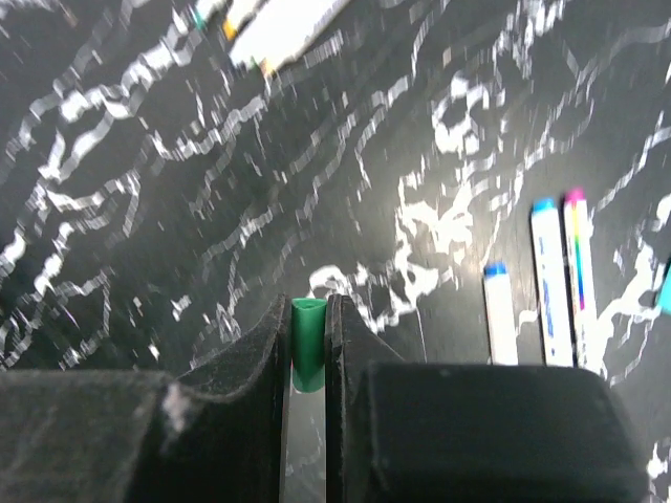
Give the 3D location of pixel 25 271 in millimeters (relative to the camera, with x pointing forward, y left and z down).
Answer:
(287, 219, 12)

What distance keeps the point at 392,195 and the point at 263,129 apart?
0.09 m

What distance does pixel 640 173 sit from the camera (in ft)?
0.71

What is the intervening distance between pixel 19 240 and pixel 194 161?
0.14 meters

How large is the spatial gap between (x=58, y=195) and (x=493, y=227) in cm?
28.7

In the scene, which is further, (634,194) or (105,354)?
(105,354)

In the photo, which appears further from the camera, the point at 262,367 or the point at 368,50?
the point at 368,50

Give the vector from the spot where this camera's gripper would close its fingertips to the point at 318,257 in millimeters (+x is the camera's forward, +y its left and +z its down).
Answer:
(99, 3, -16)

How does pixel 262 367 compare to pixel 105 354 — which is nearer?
pixel 262 367

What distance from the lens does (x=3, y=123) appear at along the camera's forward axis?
0.966 ft

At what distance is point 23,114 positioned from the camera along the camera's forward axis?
0.956ft

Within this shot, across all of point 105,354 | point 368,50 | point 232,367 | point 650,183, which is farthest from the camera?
point 105,354

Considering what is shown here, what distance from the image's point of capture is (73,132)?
0.929 ft

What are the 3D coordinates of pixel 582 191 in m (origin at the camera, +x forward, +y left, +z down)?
(0.222, -0.133, -0.035)

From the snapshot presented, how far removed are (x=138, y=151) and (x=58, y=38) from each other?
107 mm

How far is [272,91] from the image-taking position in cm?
25.7

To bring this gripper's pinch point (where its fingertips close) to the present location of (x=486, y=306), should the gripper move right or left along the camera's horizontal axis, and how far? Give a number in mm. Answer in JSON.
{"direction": "right", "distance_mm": 91}

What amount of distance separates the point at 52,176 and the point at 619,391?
37.6cm

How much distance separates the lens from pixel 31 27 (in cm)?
29.2

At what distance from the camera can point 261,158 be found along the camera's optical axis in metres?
0.26

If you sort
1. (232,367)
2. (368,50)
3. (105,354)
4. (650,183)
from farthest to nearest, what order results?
(105,354), (368,50), (650,183), (232,367)

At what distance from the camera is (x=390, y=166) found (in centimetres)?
24.2

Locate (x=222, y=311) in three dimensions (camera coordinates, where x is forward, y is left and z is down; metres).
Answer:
(0.258, 0.071, 0.035)

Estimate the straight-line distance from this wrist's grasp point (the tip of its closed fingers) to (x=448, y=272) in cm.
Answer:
11.1

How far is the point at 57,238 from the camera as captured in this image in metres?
0.28

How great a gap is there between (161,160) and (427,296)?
0.624ft

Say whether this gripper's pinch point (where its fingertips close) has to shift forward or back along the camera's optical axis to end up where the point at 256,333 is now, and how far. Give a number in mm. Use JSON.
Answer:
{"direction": "back", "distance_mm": 47}
